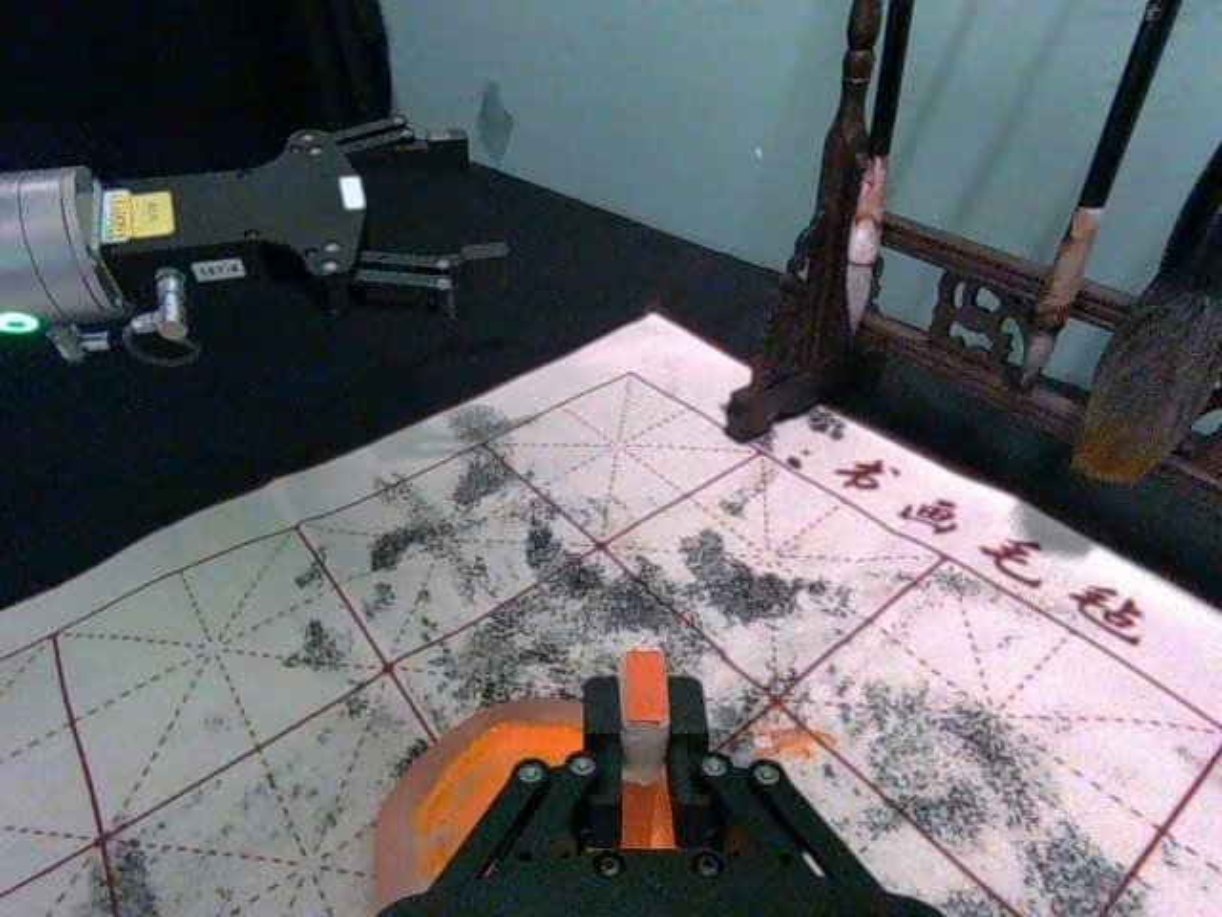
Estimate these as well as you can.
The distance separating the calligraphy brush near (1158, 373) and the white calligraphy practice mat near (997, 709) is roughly 11.6 cm.
